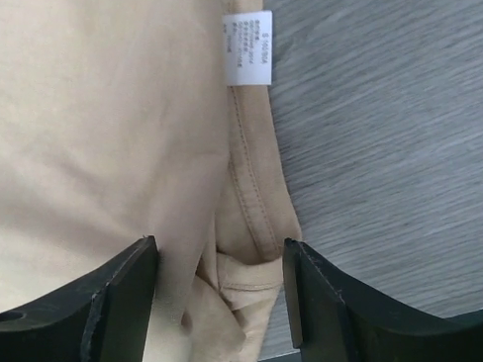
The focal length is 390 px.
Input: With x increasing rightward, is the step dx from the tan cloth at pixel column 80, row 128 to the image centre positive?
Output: yes
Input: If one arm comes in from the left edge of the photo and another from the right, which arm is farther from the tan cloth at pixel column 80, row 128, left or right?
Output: right
